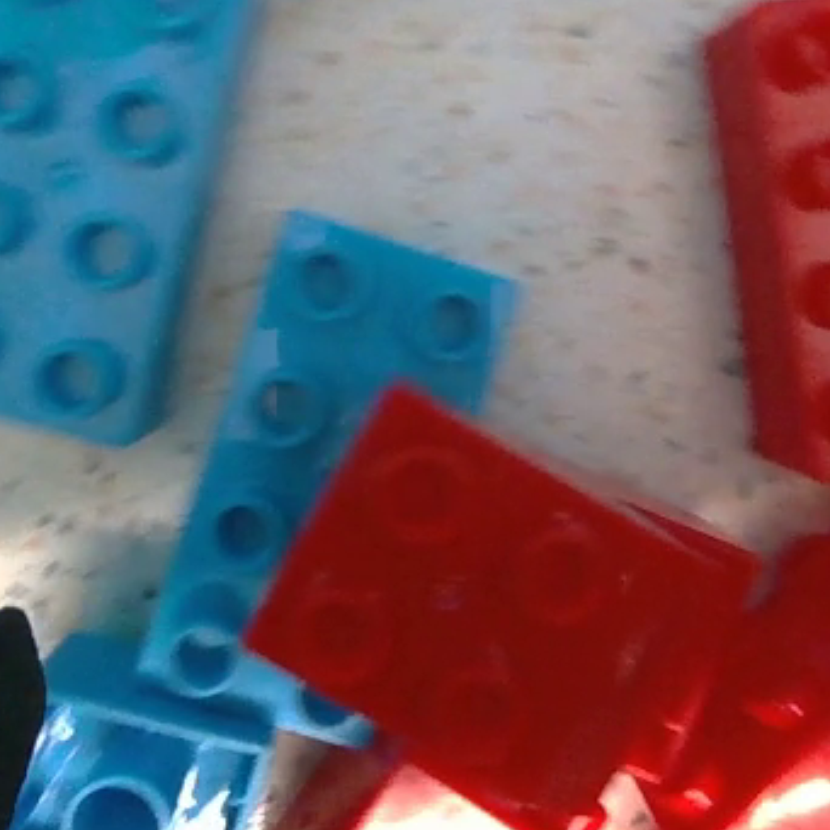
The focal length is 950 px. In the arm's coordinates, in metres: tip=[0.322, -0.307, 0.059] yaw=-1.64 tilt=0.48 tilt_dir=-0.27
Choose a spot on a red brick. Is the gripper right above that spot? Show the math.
Red brick: at (491, 598)
Spot straight below the gripper: (440, 647)
Error right in the picture ≈ 0.006 m
Error up in the picture ≈ 0.004 m
Picture right, in the arm's axes = (cos(yaw), sin(yaw)) = (cos(-1.64), sin(-1.64)) = (-0.069, -0.998)
Picture up, in the arm's axes = (-sin(yaw), cos(yaw)) = (0.998, -0.069)
Move = error right · picture right + error up · picture up = 0.006 · (-0.069, -0.998) + 0.004 · (0.998, -0.069) = (0.004, -0.006) m
Goal = tip + move = (0.322, -0.307) + (0.004, -0.006) = (0.326, -0.313) m
Length of the move = √(0.004² + (-0.006)²) = 0.007 m
Lined up (within 0.02 m)? 0.007 < 0.02, so yes
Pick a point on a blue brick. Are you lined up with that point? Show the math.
Blue brick: at (311, 391)
Spot straight below the gripper: (440, 647)
Error right in the picture ≈ -0.014 m
Error up in the picture ≈ 0.024 m
Picture right, in the arm's axes = (cos(yaw), sin(yaw)) = (cos(-1.64), sin(-1.64)) = (-0.069, -0.998)
Picture up, in the arm's axes = (-sin(yaw), cos(yaw)) = (0.998, -0.069)
Move = error right · picture right + error up · picture up = -0.014 · (-0.069, -0.998) + 0.024 · (0.998, -0.069) = (0.025, 0.012) m
Goal = tip + move = (0.322, -0.307) + (0.025, 0.012) = (0.347, -0.295) m
Length of the move = √(0.025² + 0.012²) = 0.028 m
Lined up (within 0.02 m)? 0.028 ≥ 0.02, so no
